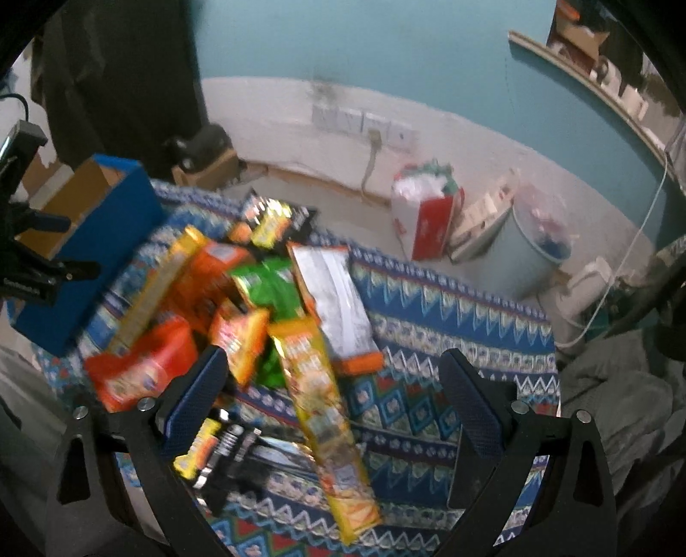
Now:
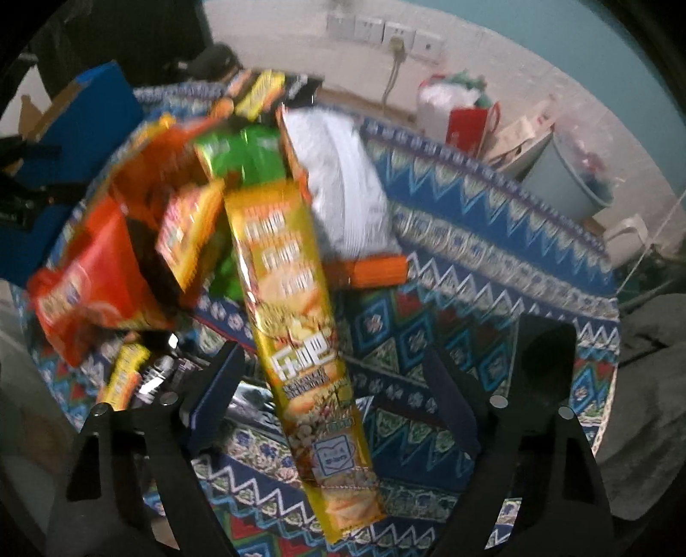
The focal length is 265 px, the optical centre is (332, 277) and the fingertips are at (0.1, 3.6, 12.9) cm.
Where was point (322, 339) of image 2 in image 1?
[335, 409]
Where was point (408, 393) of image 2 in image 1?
[389, 440]
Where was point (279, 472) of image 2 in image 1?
[305, 498]
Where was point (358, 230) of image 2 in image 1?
[350, 341]
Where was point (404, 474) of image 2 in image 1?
[392, 495]
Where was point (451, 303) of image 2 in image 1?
[416, 379]
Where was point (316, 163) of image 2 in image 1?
[321, 295]
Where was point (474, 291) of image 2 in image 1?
[432, 369]
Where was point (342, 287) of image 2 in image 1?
[341, 376]
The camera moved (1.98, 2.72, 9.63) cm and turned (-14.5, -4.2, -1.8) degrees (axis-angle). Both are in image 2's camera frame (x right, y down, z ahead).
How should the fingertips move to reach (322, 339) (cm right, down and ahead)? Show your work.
Same point in image 1: (335, 409)
Lens distortion: small
Corrected for the turn = (335, 409) rotated by (14.5, 4.2, 1.8) degrees = (351, 334)
Parallax in x = 351 - 322 = 29 px
Pixels from centre = 351 - 332 = 19 px
Depth = (focal length × move right - pixels from centre × move ahead) / parallax = (265 × 1.98 - 19 × 9.63) / 29 = (524.7 - 182.97) / 29 = 341.73 / 29 = 11.8 cm
Right of the camera = (x - centre x) × depth / focal length = (322 - 332) × 11.8 / 265 = -0.4 cm
Down from the camera = (y - centre y) × depth / focal length = (339 - 277) × 11.8 / 265 = 2.8 cm
From the fingertips = (right, down, depth) - fingertips = (-0.4, 2.8, 11.8) - (0.1, 3.6, 12.9) = (-0.5, -0.8, -1.1) cm
Would closing now pinch that exact spot? maybe
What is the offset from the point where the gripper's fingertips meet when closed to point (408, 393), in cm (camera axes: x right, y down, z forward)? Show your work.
Same point in image 1: (389, 440)
Lens distortion: too large to triangulate
Estimated depth ≈ 17.0 cm
Right of the camera ≈ 5.5 cm
Down from the camera ≈ 8.3 cm
From the fingertips = (right, down, depth) - fingertips = (5.5, 8.3, 17.0) - (0.1, 3.6, 12.9) = (5.4, 4.7, 4.1) cm
Would closing now pinch that exact spot? no
